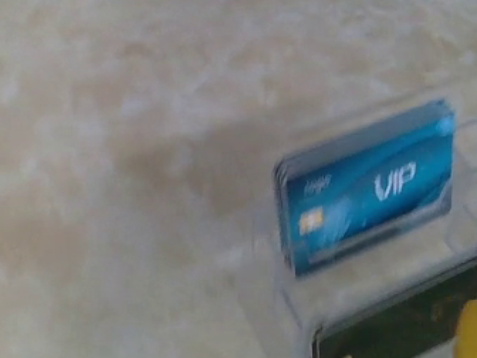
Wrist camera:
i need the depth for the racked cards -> 24.1cm.
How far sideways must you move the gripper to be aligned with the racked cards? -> Right 7.9cm.
